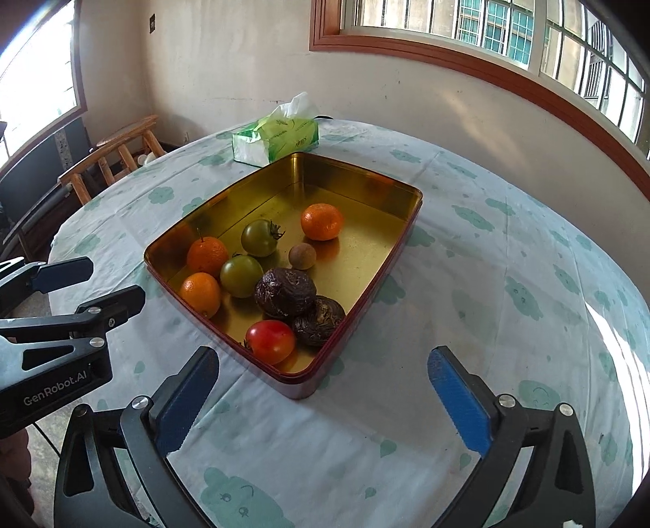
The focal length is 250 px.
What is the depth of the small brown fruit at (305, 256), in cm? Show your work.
Real span ≈ 2.5 cm
Endpoints: (288, 256), (316, 256)
Apparent span = 316 − 288 = 28 px
Distance from the camera = focal length × real span ÷ apparent span = 250 × 2.5 ÷ 28 = 22.3 cm
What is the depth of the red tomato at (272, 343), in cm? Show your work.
Real span ≈ 3.2 cm
Endpoints: (255, 322), (285, 359)
Apparent span = √((285 − 255)² + (359 − 322)²) = 48 px
Distance from the camera = focal length × real span ÷ apparent span = 250 × 3.2 ÷ 48 = 16.7 cm
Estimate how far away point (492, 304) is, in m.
0.21
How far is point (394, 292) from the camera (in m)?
0.22
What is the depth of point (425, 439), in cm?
13.7
